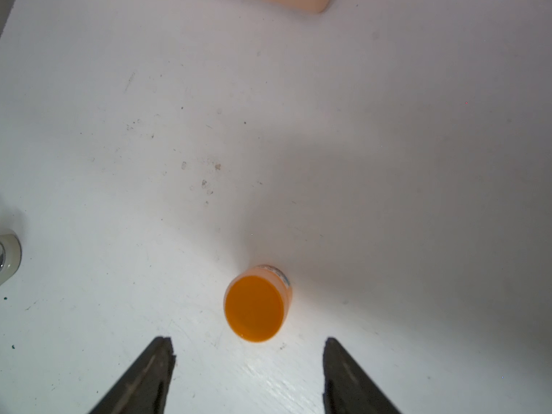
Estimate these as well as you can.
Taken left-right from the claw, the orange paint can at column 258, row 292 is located 8 millimetres right.
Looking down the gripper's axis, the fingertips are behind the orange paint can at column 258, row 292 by 31 millimetres.
